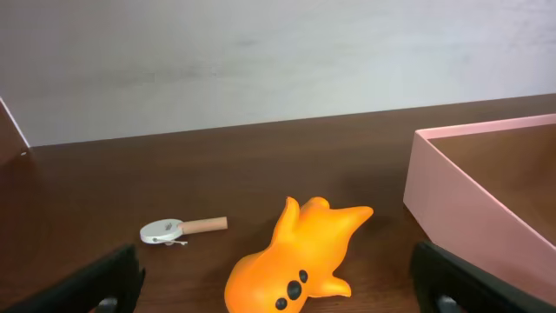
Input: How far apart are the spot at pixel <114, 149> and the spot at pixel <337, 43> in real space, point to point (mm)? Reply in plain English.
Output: 499 millimetres or so.
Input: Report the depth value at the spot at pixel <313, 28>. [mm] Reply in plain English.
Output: Estimated at 533 millimetres.
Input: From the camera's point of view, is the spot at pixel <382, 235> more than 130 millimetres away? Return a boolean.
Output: True
